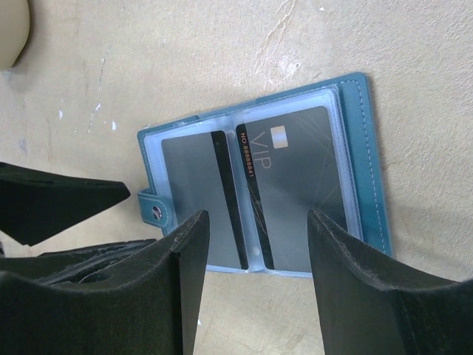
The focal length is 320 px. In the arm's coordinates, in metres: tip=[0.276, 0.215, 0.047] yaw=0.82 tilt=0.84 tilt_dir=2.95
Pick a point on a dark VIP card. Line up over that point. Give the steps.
Dark VIP card: pixel (286, 140)
Going straight down, the gripper lands at: (283, 201)
Gap right in the picture ≈ 0.002 m
Gap up in the picture ≈ 0.032 m
Picture right, in the arm's axes = (cos(yaw), sin(yaw)) = (cos(0.82), sin(0.82)) = (0.682, 0.731)
Picture up, in the arm's axes = (-sin(yaw), cos(yaw)) = (-0.731, 0.682)
Move = gap right × picture right + gap up × picture up = 0.002 × (0.682, 0.731) + 0.032 × (-0.731, 0.682) = (-0.022, 0.023) m
Target = tip + move = (0.276, 0.215) + (-0.022, 0.023) = (0.254, 0.238) m
Length of the move = √((-0.022)² + 0.023²) = 0.032 m
Lined up already (within 0.02 m)? 0.032 ≥ 0.02, so no
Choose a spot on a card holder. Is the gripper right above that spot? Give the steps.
Card holder: pixel (196, 155)
Going straight down, the gripper lands at: (283, 201)
Gap right in the picture ≈ -0.059 m
Gap up in the picture ≈ 0.020 m
Picture right, in the arm's axes = (cos(yaw), sin(yaw)) = (cos(0.82), sin(0.82)) = (0.682, 0.731)
Picture up, in the arm's axes = (-sin(yaw), cos(yaw)) = (-0.731, 0.682)
Move = gap right × picture right + gap up × picture up = -0.059 × (0.682, 0.731) + 0.020 × (-0.731, 0.682) = (-0.055, -0.029) m
Target = tip + move = (0.276, 0.215) + (-0.055, -0.029) = (0.221, 0.186) m
Length of the move = √((-0.055)² + (-0.029)²) = 0.062 m
Lined up (within 0.02 m)? 0.062 ≥ 0.02, so no
